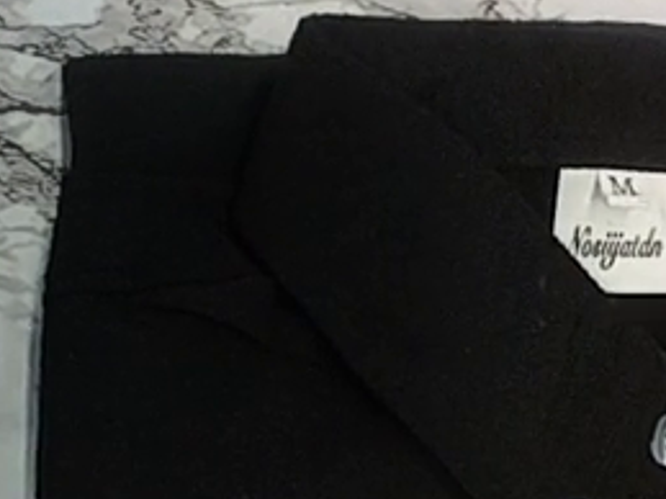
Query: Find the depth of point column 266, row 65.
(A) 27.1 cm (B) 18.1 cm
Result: (B)
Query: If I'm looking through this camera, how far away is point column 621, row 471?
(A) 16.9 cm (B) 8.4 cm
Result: (A)
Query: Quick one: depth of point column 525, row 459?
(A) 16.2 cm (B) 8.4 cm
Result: (A)
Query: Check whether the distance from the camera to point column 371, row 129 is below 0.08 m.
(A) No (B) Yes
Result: (A)
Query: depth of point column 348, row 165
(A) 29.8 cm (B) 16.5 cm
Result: (B)
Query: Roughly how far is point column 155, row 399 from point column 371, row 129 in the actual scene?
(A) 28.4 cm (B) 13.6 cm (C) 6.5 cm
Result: (C)
